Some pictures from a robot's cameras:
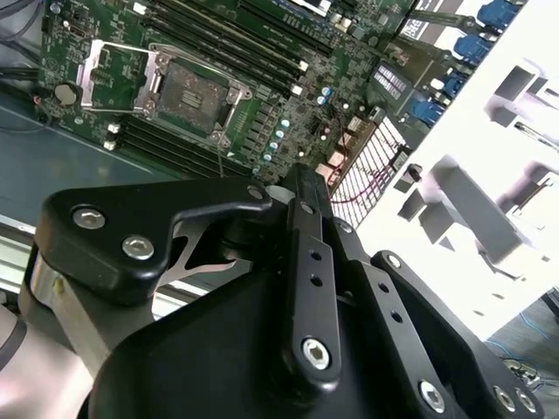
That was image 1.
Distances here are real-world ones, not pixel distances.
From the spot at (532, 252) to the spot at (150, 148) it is 36 centimetres.
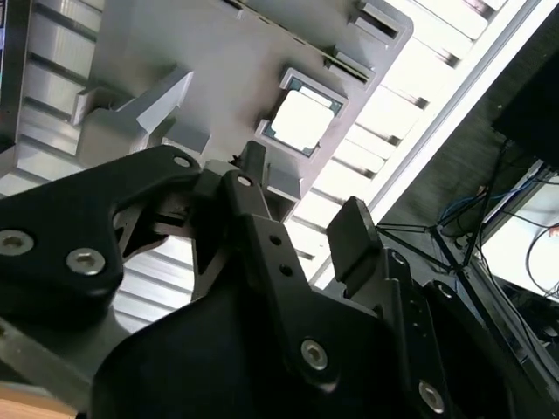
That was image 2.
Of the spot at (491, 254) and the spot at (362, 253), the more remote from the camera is the spot at (491, 254).
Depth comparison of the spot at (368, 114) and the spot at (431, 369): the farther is the spot at (368, 114).
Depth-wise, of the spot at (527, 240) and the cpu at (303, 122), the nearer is the cpu at (303, 122).
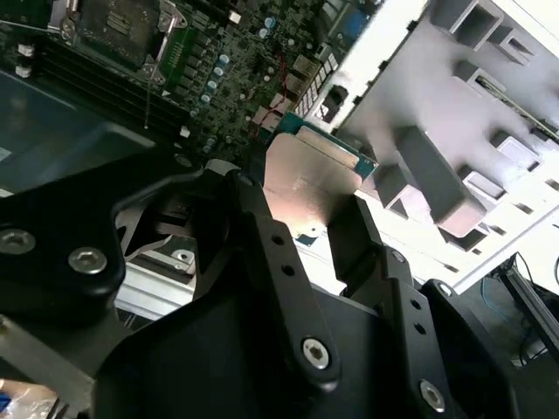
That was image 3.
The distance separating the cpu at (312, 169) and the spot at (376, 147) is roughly 25 centimetres.
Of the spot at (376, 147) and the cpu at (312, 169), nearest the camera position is the cpu at (312, 169).
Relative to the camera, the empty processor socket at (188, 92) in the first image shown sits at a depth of 33 centimetres.
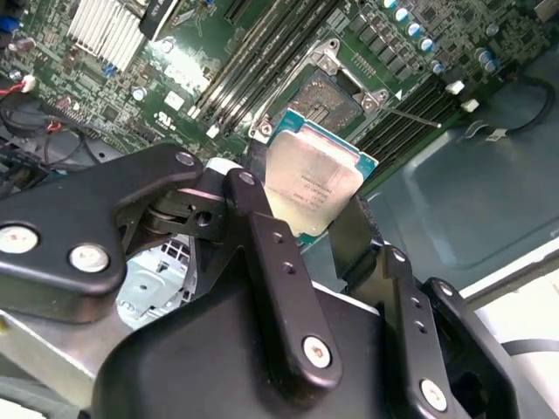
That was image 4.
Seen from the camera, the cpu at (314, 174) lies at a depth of 15 centimetres.
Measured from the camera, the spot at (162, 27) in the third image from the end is 27 centimetres away.
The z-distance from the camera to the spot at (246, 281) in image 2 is 8 centimetres.
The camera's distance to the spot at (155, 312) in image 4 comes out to 32 centimetres.
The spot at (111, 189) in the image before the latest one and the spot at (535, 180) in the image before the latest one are 46 centimetres apart.
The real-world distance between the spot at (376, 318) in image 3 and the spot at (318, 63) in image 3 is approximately 25 centimetres.
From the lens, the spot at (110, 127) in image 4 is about 30 centimetres away.
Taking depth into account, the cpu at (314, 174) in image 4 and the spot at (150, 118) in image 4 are 20 centimetres apart.
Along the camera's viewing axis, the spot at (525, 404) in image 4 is 8 centimetres out.
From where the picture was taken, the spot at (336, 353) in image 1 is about 6 centimetres away.
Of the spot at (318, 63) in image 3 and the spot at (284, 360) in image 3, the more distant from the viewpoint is the spot at (318, 63) in image 3.
